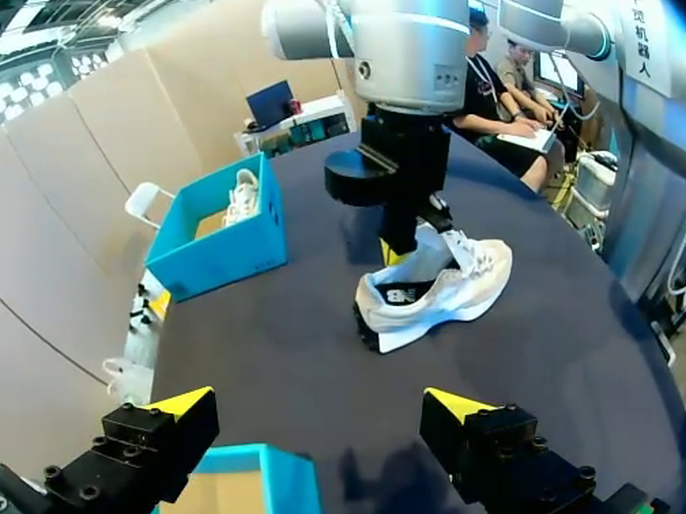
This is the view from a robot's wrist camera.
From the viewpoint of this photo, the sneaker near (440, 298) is thirty-eight centimetres away.
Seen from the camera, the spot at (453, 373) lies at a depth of thirty-seven centimetres.
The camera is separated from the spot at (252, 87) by two hundred eleven centimetres.
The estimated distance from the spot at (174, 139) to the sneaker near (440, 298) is two hundred eighty-three centimetres.
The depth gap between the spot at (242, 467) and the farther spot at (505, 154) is ninety-three centimetres.
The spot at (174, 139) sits two hundred twenty-seven centimetres from the camera.
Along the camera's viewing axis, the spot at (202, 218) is eighty-eight centimetres out.
